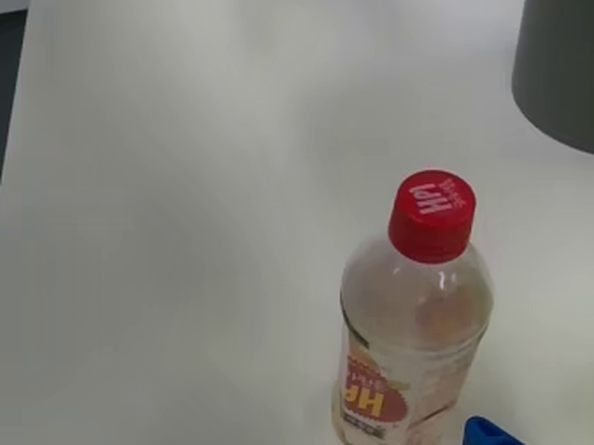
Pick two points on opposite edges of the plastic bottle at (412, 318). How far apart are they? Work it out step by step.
Actual span ~ 6.2 cm
Edge pixels: (342, 313), (487, 324)
Span in pixels = sqrt((487 - 342)**2 + (324 - 313)**2) = 145 px
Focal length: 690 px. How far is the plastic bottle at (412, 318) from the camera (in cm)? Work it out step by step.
Depth = focal length * actual span / span in pixels = 690 * 6.2 / 145 = 29.5 cm
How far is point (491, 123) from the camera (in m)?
0.578
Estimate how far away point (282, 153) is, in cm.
58.0
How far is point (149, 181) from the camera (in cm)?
57.2
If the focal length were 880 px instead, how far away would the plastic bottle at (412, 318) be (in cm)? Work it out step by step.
Depth = focal length * actual span / span in pixels = 880 * 6.2 / 145 = 37.6 cm
